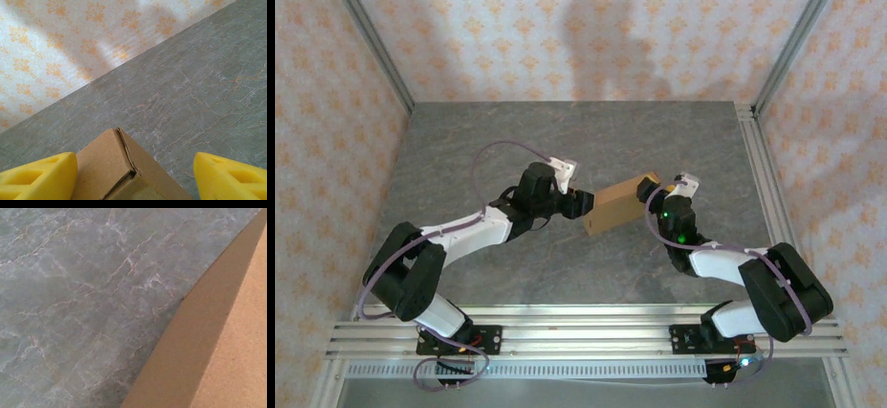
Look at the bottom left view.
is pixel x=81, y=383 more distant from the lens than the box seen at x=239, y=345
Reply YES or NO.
YES.

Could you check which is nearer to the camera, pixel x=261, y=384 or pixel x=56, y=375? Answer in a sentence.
Comparing how far pixel x=261, y=384 and pixel x=56, y=375 are from the camera, the nearer is pixel x=261, y=384.

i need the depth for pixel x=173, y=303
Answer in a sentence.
As far as I can tell, pixel x=173, y=303 is 298 mm from the camera.

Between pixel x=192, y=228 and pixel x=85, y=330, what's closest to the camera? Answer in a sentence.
When pixel x=192, y=228 and pixel x=85, y=330 are compared by distance to the camera, the closer is pixel x=85, y=330.

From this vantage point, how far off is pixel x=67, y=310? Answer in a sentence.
The camera is separated from pixel x=67, y=310 by 250 mm.

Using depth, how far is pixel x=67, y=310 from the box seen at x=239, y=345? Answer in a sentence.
Going straight from pixel x=67, y=310 to the box seen at x=239, y=345 covers 166 mm.

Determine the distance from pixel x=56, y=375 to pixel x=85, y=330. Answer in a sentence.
The estimated distance from pixel x=85, y=330 to pixel x=56, y=375 is 44 mm.

